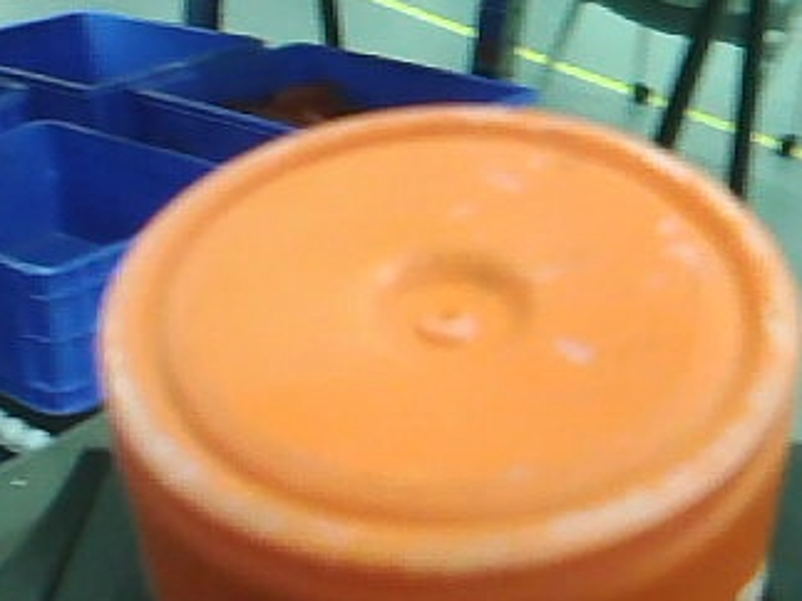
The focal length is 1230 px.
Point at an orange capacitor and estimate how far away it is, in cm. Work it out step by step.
Pixel: (448, 358)
Endpoints: (120, 468), (783, 468)
Size in the image = 783 - 120 = 663 px
True size ≈ 4.2 cm
Distance from the camera = focal length · true size / size in the image = 1230 · 4.2 / 663 = 7.8 cm
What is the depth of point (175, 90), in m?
1.741
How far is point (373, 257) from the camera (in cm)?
8.7
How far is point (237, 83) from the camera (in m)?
1.817
